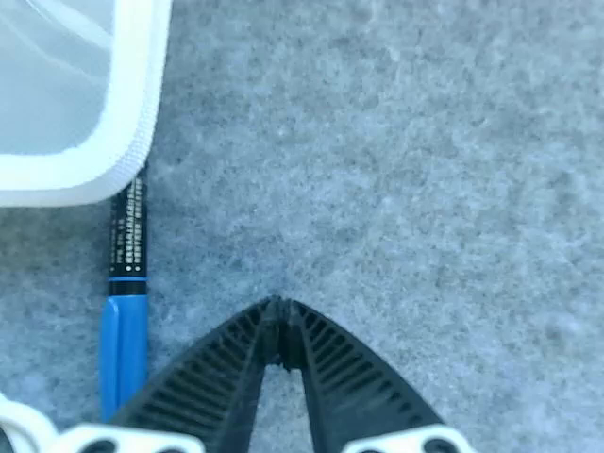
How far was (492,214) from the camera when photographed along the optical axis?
0.460 ft

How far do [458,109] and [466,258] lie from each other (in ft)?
0.17

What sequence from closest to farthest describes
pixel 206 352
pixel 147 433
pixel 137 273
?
1. pixel 147 433
2. pixel 206 352
3. pixel 137 273

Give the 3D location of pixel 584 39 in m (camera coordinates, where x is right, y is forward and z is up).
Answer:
(0.095, 0.149, 0.066)

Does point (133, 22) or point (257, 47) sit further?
point (257, 47)

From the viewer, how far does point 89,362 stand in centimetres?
13.4

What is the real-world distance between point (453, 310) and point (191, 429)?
0.09 meters

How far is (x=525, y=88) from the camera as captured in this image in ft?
0.48

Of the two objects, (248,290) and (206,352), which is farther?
(248,290)

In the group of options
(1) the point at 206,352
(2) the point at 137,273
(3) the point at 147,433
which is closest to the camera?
(3) the point at 147,433

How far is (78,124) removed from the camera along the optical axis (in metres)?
0.14

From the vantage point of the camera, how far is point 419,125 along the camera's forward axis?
144mm

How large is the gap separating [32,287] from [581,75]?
19.7cm

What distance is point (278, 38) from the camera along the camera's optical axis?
0.489 feet

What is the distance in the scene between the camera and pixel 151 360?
0.442 feet

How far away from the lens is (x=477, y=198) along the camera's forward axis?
141mm

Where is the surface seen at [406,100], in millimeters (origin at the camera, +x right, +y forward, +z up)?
(32, 145, 43)

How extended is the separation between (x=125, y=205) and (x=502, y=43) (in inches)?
5.44

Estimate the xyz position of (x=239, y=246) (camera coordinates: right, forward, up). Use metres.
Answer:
(-0.024, 0.139, -0.007)

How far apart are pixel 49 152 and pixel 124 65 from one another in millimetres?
56

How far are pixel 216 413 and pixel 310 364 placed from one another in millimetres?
23

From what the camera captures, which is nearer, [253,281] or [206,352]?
[206,352]

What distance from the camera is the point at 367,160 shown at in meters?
0.14
